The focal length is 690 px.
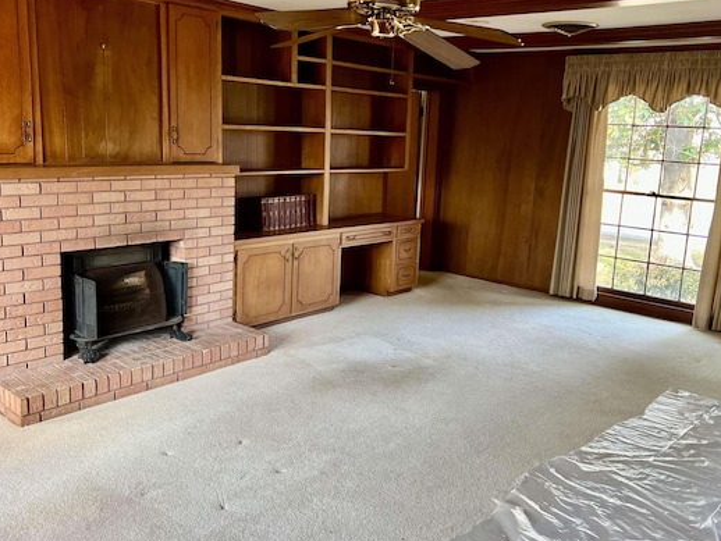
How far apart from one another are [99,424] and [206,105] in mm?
2256

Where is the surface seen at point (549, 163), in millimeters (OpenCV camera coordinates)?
(1848, -1051, 6660)

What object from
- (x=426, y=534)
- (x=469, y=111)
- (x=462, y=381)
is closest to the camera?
(x=426, y=534)

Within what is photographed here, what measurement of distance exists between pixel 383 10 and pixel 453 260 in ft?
17.2

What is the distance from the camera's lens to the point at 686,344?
5.32 meters

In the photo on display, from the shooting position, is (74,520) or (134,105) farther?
(134,105)

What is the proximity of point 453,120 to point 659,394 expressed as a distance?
3.99 metres

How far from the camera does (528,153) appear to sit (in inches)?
268

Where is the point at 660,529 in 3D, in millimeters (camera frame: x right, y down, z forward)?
(1039, 896, 2370)

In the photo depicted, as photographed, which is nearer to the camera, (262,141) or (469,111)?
(262,141)

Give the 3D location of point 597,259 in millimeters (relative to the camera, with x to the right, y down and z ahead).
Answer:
(2251, -106, 6454)

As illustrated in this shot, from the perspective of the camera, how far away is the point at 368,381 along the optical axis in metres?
4.32

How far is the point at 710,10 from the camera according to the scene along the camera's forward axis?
4.31 meters

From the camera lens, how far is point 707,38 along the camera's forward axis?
16.3 feet

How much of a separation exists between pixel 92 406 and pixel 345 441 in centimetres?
143

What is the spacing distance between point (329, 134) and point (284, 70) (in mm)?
621

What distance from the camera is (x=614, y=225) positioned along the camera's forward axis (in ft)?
20.9

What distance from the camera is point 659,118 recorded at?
5967mm

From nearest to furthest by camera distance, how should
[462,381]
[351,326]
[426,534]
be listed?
1. [426,534]
2. [462,381]
3. [351,326]

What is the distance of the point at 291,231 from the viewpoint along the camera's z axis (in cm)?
553

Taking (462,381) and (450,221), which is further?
(450,221)

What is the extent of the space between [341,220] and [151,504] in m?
3.75

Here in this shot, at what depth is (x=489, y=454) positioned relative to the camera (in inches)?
134
